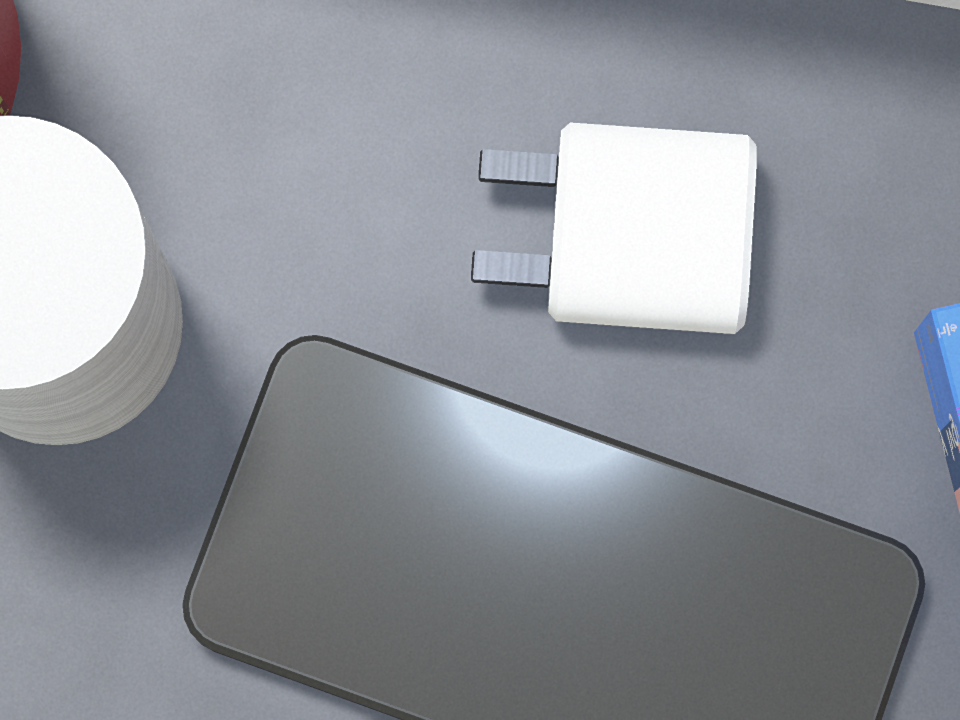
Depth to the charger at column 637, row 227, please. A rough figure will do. About 679 mm from the camera.
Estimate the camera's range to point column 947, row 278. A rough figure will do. Point column 947, row 278 sits about 698 mm away.
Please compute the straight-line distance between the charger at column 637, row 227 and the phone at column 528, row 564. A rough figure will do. Straight line: 74 mm.
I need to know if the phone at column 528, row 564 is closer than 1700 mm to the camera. yes
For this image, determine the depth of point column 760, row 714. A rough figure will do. It's roughly 675 mm from the lens.
